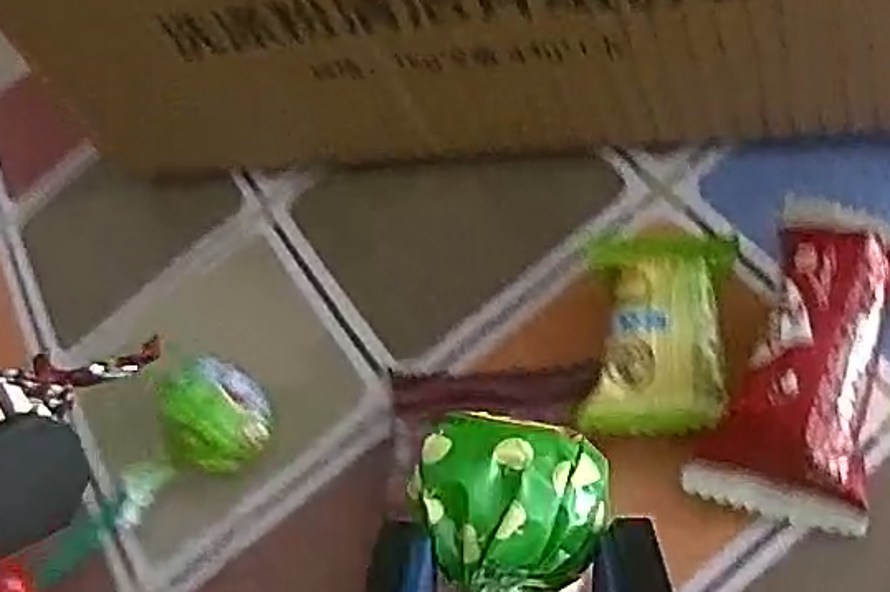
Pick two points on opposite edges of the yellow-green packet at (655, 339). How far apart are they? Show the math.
Physical span ≈ 4.1 cm
Opposite edges: (650, 434), (662, 234)
Span in pixels = √((662 − 650)² + (434 − 234)²) = 200 px
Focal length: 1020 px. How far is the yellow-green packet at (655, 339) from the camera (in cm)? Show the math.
Distance from the camera = focal length × physical span / span in pixels = 1020 × 4.1 / 200 = 20.9 cm
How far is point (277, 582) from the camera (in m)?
0.203
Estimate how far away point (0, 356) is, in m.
0.268
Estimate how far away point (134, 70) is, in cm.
23.5
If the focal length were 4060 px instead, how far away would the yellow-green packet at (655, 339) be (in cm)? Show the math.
Distance from the camera = focal length × physical span / span in pixels = 4060 × 4.1 / 200 = 83.2 cm
